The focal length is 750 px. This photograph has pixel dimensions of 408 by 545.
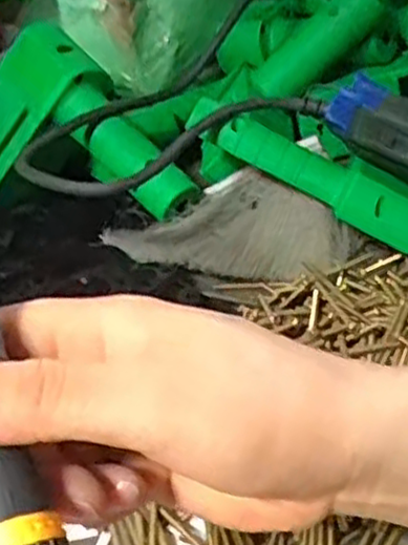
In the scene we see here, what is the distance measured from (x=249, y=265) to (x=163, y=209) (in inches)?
2.58

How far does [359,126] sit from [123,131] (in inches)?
6.27

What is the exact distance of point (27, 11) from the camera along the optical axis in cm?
60.4

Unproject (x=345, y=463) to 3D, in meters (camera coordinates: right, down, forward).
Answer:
(0.037, 0.050, 0.191)

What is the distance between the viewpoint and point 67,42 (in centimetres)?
51.1

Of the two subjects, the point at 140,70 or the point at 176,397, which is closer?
the point at 176,397

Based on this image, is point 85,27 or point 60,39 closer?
point 60,39

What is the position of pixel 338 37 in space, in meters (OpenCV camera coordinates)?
(0.094, -0.162, 0.534)

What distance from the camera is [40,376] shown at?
0.182m

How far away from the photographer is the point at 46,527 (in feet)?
0.595

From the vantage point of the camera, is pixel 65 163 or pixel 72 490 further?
pixel 65 163

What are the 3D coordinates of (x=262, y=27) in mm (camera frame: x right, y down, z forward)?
(46, -184, 590)

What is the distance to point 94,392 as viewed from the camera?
0.183 m

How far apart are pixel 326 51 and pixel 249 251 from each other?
6.90 inches

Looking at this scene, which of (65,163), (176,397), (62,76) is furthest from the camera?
(65,163)

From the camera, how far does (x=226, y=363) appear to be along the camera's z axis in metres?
0.188

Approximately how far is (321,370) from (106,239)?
12.56 inches

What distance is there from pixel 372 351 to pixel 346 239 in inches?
4.21

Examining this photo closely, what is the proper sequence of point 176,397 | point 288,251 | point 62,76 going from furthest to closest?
point 62,76, point 288,251, point 176,397

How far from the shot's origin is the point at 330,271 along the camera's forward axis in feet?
1.458

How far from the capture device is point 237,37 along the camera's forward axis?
1.959ft

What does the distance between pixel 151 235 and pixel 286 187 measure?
0.290 ft

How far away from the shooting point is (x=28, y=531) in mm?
179
